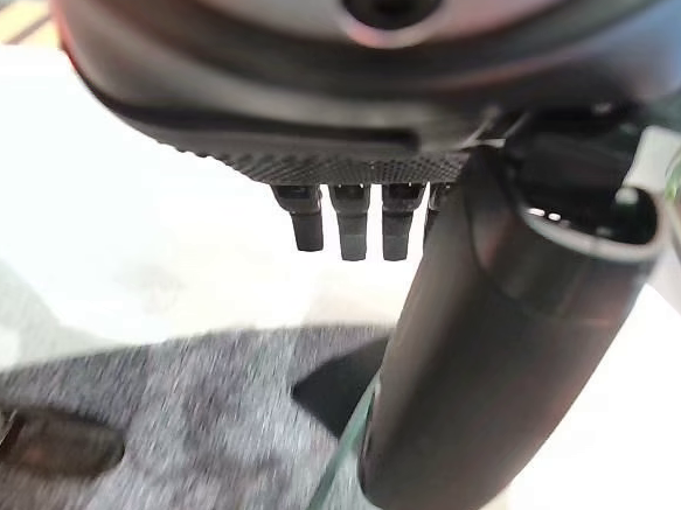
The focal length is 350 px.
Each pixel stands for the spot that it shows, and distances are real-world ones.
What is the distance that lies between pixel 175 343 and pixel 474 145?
52.2 cm

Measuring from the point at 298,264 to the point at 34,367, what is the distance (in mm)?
365

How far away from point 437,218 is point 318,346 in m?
0.535

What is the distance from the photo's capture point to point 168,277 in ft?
1.792

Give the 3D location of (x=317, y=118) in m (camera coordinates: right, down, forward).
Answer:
(-0.004, -0.022, 0.058)

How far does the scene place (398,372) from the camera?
81 millimetres

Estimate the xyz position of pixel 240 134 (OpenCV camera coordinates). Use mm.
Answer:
(-18, -21, 65)

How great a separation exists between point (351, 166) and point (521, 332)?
48mm

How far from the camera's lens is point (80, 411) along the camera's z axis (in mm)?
430

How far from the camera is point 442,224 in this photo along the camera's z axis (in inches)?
2.73

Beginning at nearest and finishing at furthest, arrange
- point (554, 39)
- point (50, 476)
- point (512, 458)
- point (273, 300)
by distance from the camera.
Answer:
point (554, 39) → point (512, 458) → point (50, 476) → point (273, 300)

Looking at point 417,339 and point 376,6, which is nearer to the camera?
point 376,6

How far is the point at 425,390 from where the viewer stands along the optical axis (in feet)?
0.243

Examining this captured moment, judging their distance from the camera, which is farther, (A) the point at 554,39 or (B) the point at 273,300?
(B) the point at 273,300

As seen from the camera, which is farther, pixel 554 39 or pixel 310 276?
pixel 310 276

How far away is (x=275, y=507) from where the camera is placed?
0.494 m

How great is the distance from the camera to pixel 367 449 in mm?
97

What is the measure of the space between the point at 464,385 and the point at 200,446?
50.8cm

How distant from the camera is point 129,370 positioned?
0.469 metres

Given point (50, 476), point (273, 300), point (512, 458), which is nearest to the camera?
point (512, 458)

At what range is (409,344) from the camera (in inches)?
3.06

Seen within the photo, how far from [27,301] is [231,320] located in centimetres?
24.3

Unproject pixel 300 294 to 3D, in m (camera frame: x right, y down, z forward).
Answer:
(-0.066, 0.069, 0.605)
